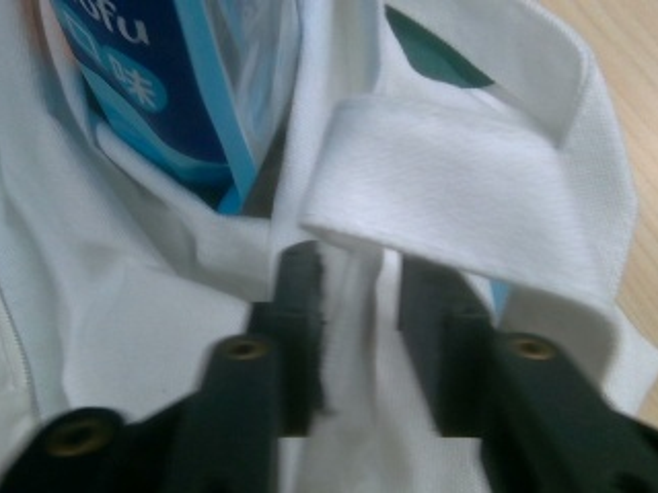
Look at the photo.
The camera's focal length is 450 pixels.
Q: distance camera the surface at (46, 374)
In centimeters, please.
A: It's roughly 15.7cm from the lens.
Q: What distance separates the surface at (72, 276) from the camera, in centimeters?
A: That's 16.3cm.
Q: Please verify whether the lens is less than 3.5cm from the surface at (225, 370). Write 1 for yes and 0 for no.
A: 0
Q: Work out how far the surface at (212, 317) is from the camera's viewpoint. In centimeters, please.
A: The surface at (212, 317) sits about 15.4cm away.
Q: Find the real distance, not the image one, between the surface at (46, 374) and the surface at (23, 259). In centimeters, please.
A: Somewhere around 4.5cm.
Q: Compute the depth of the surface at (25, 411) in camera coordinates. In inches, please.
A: About 6.0in.
